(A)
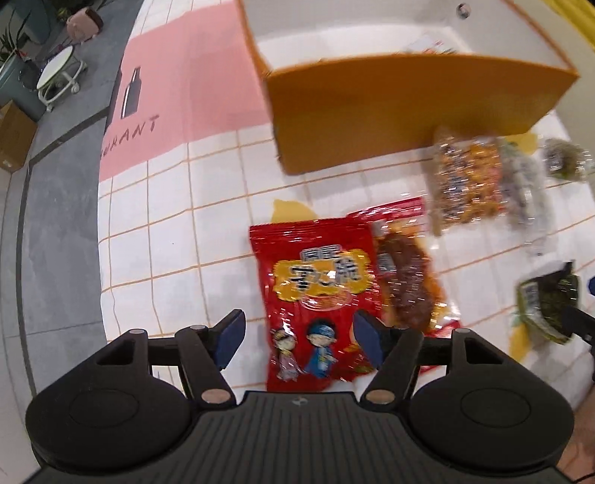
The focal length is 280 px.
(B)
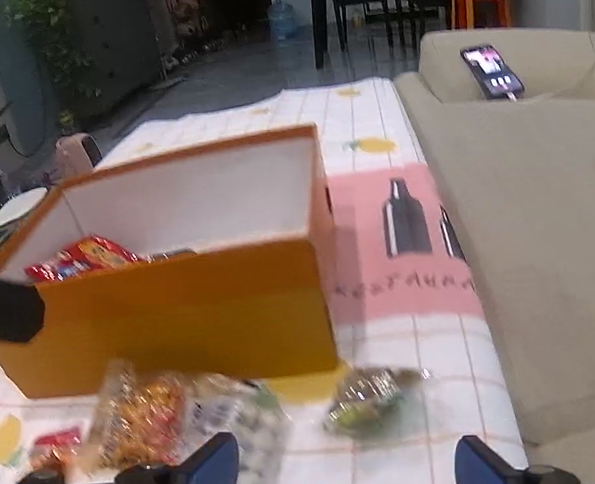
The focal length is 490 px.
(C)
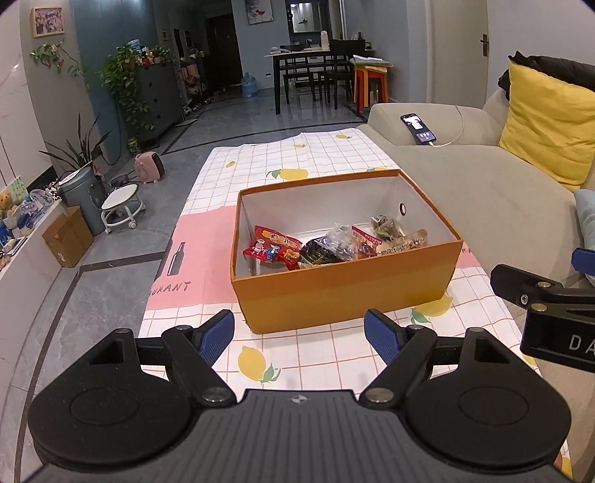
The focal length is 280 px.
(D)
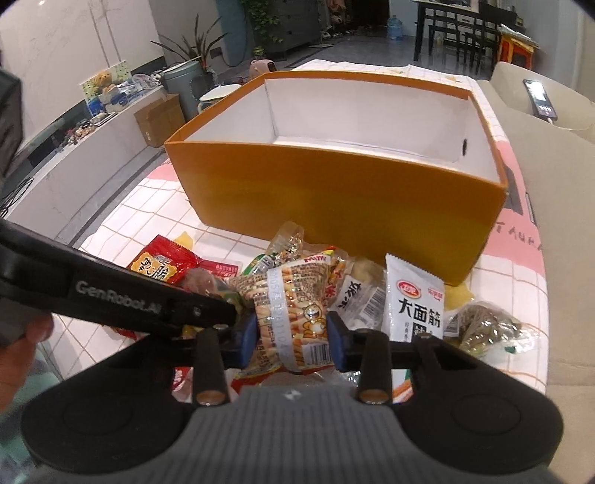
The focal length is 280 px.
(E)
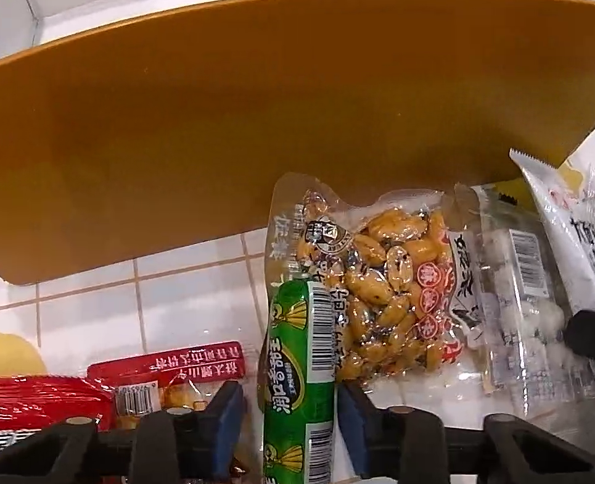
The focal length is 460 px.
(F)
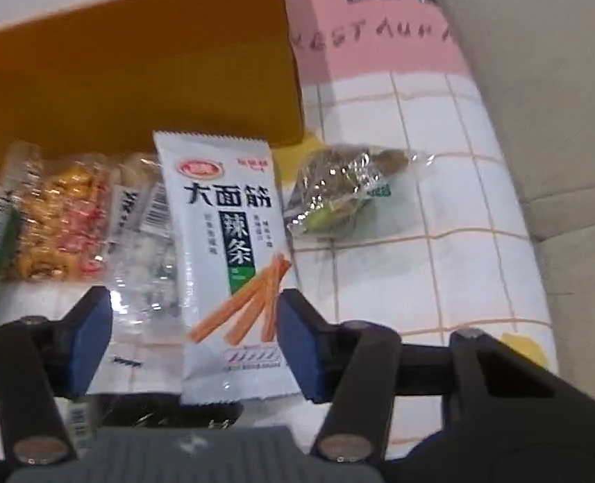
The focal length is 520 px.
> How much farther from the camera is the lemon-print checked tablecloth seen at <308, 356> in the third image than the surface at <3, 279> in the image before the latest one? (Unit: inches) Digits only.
6.4
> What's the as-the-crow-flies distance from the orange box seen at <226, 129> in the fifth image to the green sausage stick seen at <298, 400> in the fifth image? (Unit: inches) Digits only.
3.4
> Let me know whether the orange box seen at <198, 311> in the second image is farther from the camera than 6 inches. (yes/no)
Yes.
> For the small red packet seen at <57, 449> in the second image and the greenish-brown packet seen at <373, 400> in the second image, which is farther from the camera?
small red packet
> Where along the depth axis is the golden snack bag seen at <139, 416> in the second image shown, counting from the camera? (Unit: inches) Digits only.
12.4
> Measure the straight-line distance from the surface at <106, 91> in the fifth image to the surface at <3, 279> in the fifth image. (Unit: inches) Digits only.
5.0
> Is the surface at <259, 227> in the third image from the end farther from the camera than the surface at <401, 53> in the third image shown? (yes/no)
No.
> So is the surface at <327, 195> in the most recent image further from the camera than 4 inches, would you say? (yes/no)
Yes.
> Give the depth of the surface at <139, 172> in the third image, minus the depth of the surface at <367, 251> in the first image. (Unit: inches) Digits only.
64.3
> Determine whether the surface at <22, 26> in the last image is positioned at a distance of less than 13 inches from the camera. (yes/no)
Yes.
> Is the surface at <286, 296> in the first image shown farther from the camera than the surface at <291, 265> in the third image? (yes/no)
No.
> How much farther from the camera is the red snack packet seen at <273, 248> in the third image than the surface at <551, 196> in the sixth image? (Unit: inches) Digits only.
5.6
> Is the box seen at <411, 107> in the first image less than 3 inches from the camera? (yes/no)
No.
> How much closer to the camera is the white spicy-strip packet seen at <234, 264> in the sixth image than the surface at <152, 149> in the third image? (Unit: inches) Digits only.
92.3
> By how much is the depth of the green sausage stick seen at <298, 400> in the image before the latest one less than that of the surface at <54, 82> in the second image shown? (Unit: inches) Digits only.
105.6
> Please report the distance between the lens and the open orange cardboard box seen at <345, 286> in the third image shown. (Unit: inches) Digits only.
13.0
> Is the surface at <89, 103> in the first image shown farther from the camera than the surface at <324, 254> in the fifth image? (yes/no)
Yes.
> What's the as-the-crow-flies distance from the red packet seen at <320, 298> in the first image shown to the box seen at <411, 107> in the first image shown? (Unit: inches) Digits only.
5.6
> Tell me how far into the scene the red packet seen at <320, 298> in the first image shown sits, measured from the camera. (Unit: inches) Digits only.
7.1
